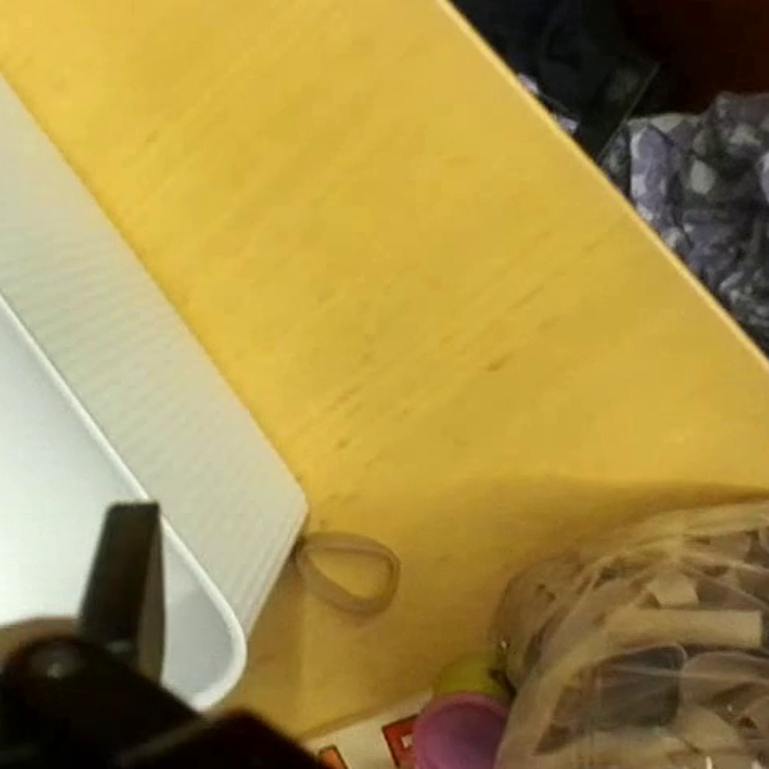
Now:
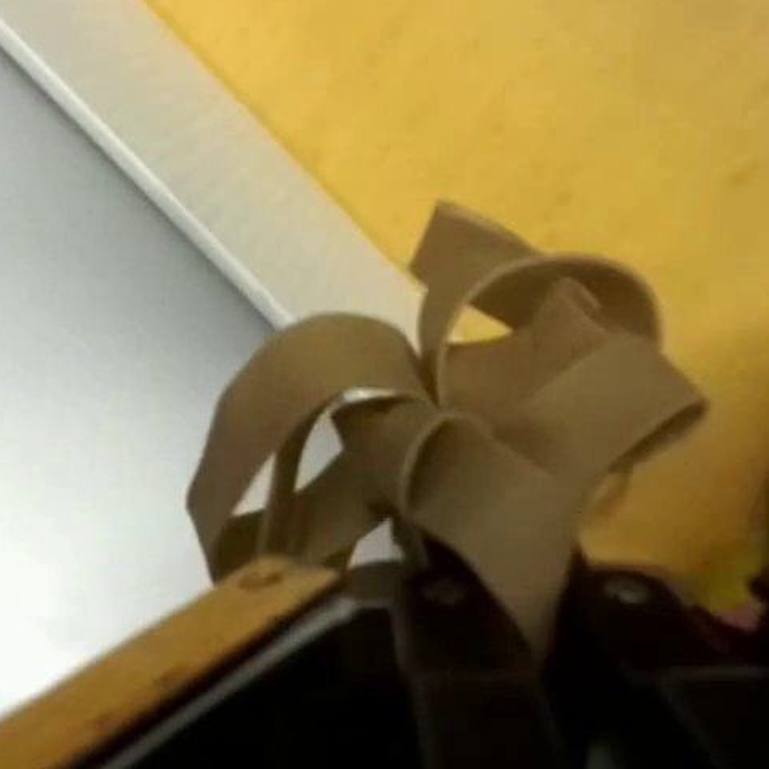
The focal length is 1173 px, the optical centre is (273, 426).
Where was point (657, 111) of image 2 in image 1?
[442, 305]
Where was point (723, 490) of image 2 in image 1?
[472, 610]
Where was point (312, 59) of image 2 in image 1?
[191, 225]
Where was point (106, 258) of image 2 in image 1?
[14, 351]
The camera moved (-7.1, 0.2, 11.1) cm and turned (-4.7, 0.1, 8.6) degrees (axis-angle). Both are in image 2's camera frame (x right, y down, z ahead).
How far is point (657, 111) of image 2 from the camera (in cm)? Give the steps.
Same point in image 1: (442, 305)
Lens distortion: small
Corrected for the turn = (442, 305) rotated by (4.7, -0.1, -8.6) degrees = (415, 183)
Parallax in x = 415 - 657 = -242 px
Pixels from centre = 415 - 273 = 142 px
Depth = (focal length × move right - pixels from centre × move ahead) / parallax = (1173 × (-7.1) - 142 × 11.1) / (-242) = (-8328.3 - 1576.2) / (-242) = -9904.5 / (-242) = 40.9 cm
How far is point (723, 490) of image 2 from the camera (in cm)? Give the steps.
Same point in image 1: (472, 610)
Lens distortion: small
Corrected for the turn = (472, 610) rotated by (4.7, -0.1, -8.6) degrees = (486, 481)
Parallax in x = 486 - 723 = -237 px
Pixels from centre = 486 - 273 = 213 px
Depth = (focal length × move right - pixels from centre × move ahead) / parallax = (1173 × (-7.1) - 213 × 11.1) / (-237) = (-8328.3 - 2364.3) / (-237) = -10692.6 / (-237) = 45.1 cm
